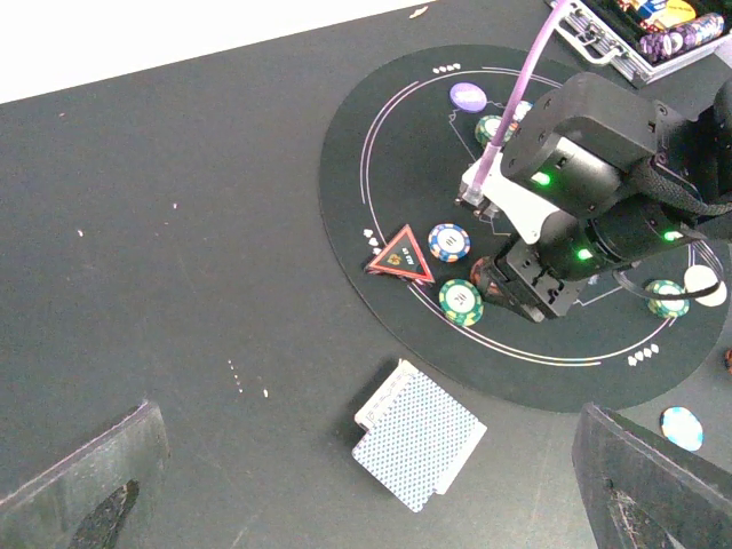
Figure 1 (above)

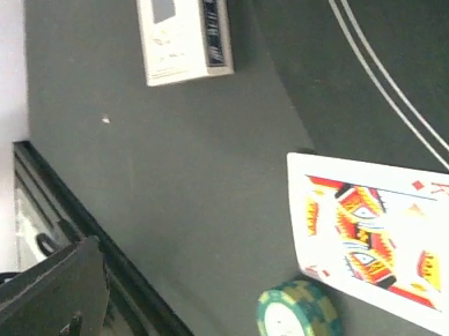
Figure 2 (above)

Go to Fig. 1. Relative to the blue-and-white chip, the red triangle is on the left in the image.
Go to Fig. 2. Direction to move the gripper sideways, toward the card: right.
